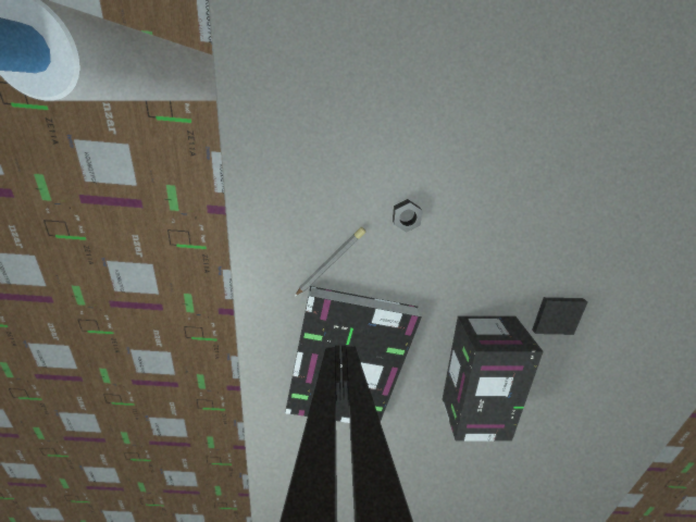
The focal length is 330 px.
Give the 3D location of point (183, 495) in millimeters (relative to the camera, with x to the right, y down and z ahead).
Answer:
(-881, 1253, 1741)

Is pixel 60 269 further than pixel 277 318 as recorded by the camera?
Yes

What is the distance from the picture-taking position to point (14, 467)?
1.630 m

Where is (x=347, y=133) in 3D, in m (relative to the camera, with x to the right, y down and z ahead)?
(-0.001, -0.142, 0.363)

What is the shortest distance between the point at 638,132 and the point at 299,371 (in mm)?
517

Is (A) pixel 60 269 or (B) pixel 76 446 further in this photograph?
(B) pixel 76 446

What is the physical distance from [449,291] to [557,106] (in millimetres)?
249

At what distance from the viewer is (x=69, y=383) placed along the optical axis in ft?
4.518

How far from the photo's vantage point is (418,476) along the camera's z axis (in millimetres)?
644

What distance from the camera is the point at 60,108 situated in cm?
91.1

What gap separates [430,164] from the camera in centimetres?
37.8

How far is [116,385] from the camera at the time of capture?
1.383 metres

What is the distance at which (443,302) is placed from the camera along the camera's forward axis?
46.3 centimetres

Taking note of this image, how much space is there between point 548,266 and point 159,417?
1.676 metres

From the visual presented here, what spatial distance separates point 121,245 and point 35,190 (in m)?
0.280

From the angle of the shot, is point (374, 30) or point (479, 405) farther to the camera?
point (479, 405)

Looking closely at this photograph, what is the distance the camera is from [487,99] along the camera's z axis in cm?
34.8
